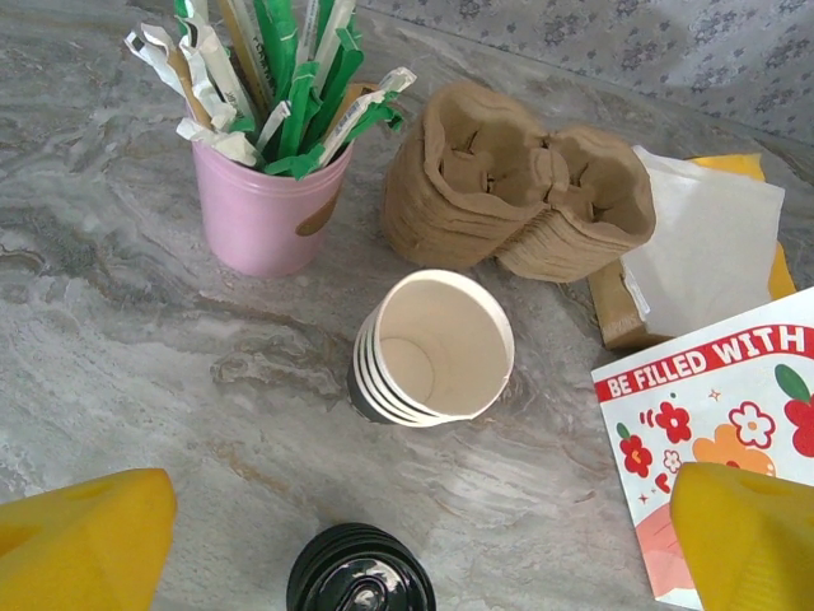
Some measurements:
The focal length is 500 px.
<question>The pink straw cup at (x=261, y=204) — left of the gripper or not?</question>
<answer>yes</answer>
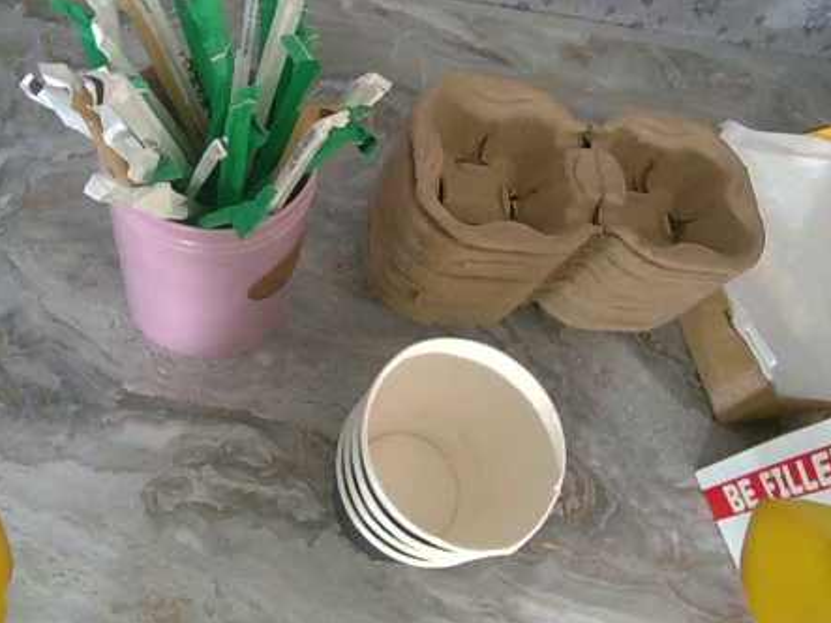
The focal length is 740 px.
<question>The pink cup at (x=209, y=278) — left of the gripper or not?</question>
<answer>yes</answer>
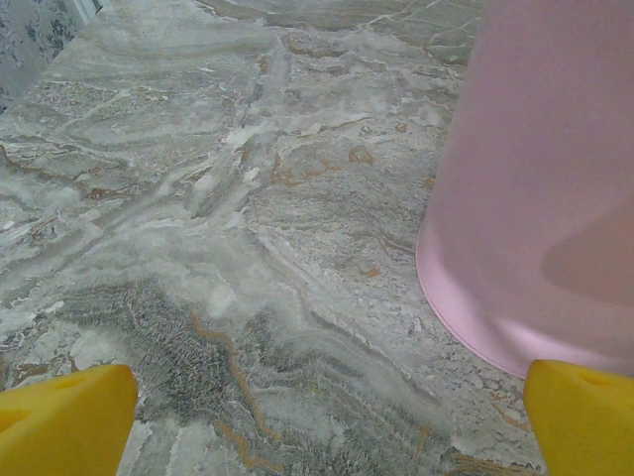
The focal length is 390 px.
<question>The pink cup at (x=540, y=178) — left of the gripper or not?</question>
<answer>no</answer>
